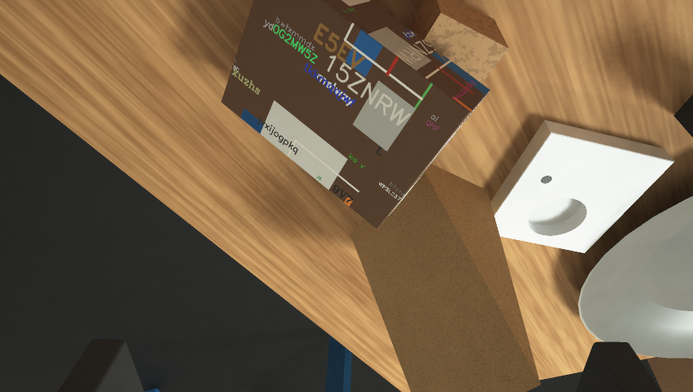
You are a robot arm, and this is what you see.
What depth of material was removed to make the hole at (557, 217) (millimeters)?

11 mm.

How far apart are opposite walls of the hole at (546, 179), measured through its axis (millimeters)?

7 mm.

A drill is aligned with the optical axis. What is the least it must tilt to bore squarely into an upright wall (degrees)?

46°.

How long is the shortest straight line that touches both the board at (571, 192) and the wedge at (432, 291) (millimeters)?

7 mm.

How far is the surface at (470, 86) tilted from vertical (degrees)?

0°.

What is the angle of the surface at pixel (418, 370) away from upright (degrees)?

24°.

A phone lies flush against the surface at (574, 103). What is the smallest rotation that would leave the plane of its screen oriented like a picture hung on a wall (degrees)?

90°.

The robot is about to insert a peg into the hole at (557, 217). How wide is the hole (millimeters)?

40 mm.

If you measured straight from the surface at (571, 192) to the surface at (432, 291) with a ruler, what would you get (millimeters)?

119 mm.

